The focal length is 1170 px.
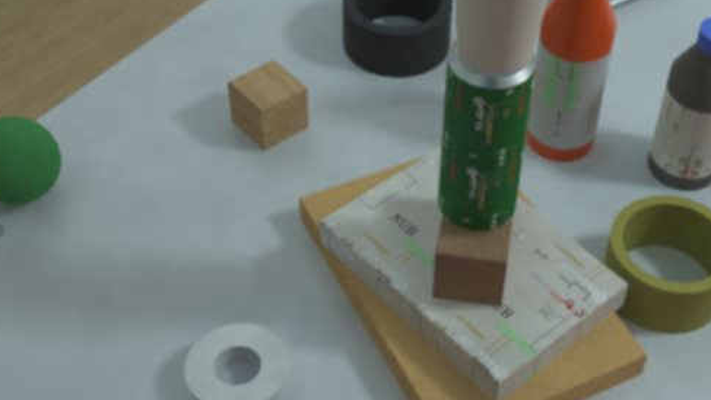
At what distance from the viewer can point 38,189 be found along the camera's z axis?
35.19 inches

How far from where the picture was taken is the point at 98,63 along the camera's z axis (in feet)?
7.44

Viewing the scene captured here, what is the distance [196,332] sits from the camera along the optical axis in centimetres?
83.8

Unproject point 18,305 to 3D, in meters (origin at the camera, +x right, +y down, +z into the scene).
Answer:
(-0.238, 0.075, 0.856)

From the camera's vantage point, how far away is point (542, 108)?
923mm

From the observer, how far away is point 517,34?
652 millimetres

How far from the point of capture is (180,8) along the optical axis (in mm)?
2386

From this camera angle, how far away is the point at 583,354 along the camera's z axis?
79.2 centimetres

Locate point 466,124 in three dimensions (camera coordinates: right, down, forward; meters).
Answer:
(0.067, -0.045, 0.701)

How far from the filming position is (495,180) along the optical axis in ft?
2.40

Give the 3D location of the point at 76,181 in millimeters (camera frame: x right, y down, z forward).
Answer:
(-217, -14, 939)

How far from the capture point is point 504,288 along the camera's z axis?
2.621ft
